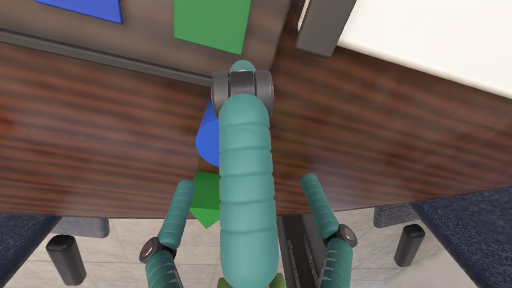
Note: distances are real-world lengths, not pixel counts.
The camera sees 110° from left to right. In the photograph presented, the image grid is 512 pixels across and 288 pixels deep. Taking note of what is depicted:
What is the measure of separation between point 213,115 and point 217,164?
42 millimetres

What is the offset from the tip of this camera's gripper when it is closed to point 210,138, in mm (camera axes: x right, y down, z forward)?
(-27, -11, 0)

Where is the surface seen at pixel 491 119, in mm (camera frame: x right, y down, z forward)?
(266, -28, 203)

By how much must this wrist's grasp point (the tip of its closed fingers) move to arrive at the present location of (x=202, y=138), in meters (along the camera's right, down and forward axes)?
(-0.033, -0.011, 0.000)

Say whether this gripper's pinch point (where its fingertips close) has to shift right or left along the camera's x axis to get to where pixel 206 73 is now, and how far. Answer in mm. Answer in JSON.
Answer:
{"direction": "left", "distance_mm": 33}

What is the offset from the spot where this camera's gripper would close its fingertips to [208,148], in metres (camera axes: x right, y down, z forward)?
(-0.030, -0.004, 0.006)

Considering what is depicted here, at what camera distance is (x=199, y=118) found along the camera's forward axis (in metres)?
0.18

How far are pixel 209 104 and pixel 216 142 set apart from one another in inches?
1.63

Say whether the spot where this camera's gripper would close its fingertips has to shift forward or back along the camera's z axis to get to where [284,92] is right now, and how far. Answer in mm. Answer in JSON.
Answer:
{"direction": "forward", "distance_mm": 35}

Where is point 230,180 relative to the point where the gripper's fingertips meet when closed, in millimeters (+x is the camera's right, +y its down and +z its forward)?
(1, 1, -92)

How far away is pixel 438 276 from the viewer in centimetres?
241.5

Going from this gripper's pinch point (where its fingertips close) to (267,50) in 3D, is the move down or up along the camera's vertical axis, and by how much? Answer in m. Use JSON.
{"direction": "up", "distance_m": 0.078}

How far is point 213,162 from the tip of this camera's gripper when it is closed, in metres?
0.03

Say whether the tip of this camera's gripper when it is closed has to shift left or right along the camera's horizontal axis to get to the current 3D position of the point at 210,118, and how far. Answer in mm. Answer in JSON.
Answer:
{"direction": "left", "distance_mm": 26}

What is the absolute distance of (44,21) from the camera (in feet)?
0.38

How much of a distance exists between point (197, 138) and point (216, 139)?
0.045ft

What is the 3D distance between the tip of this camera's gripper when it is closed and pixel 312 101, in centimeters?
8.9

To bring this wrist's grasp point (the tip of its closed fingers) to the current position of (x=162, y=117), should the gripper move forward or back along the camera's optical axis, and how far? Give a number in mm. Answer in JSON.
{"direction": "forward", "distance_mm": 42}

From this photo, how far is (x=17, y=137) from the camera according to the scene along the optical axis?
0.18 metres

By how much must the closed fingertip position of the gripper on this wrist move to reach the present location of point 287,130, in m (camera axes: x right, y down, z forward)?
(0.040, -0.022, 0.061)
